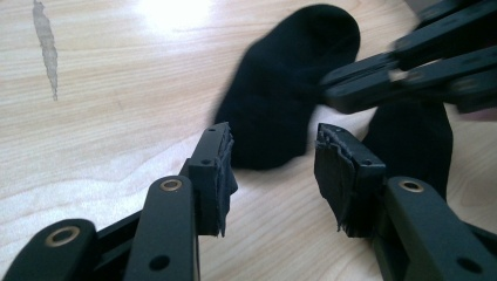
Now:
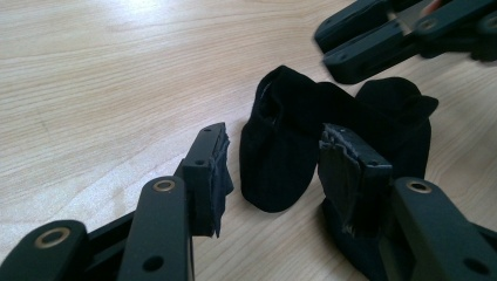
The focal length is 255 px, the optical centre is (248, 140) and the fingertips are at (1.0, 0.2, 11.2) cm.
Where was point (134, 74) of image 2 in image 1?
[192, 68]
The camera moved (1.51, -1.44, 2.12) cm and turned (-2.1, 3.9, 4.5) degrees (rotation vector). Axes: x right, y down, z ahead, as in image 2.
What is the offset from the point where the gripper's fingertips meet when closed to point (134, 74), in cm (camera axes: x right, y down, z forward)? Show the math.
Same point in image 1: (192, 68)
Lens distortion: small
Without the rotation = (192, 68) rotated by (2.1, -3.9, -4.5) degrees = (167, 62)
Parallax in x = 167 - 134 = 33 px
Pixels from centre = 167 - 248 = -81 px
Depth = (focal length * move right - pixels from centre * move ahead) / parallax = (255 * 1.51 - (-81) * 2.12) / 33 = (385.05 - (-171.72)) / 33 = 556.77 / 33 = 16.9 cm
Right of the camera = (x - centre x) * depth / focal length = (134 - 248) * 16.9 / 255 = -7.6 cm
Down from the camera = (y - centre y) * depth / focal length = (74 - 140) * 16.9 / 255 = -4.4 cm
From the fingertips = (right, down, depth) - fingertips = (-7.6, -4.4, 16.9) - (1.0, 0.2, 11.2) = (-8.6, -4.6, 5.7) cm
Would closing now pinch that exact spot? no
